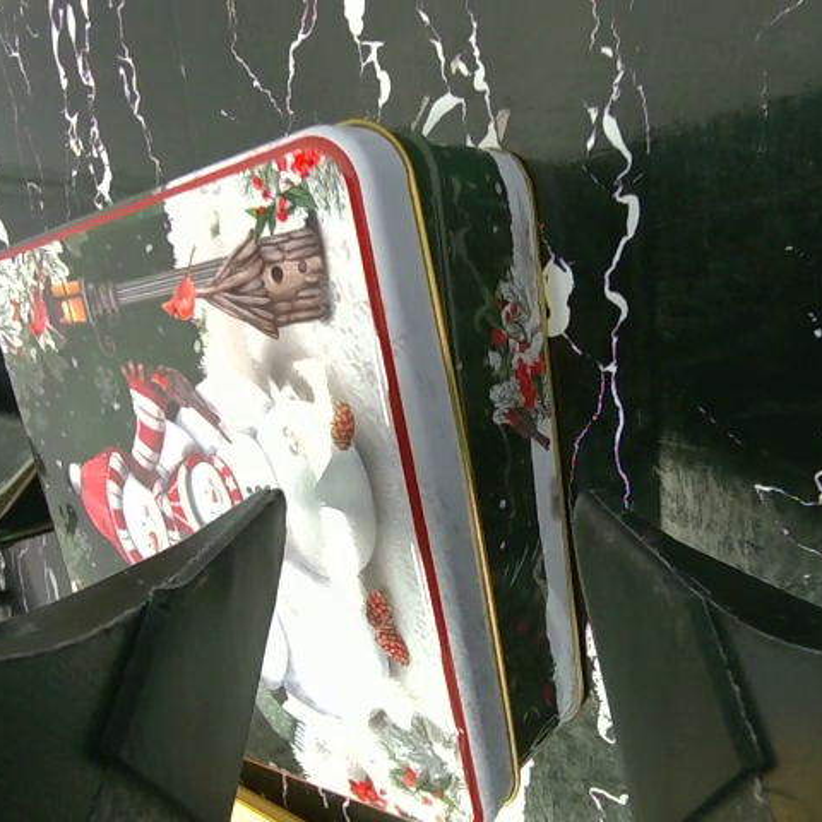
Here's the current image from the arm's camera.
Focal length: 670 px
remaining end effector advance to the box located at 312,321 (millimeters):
27
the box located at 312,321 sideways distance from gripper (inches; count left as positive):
+1
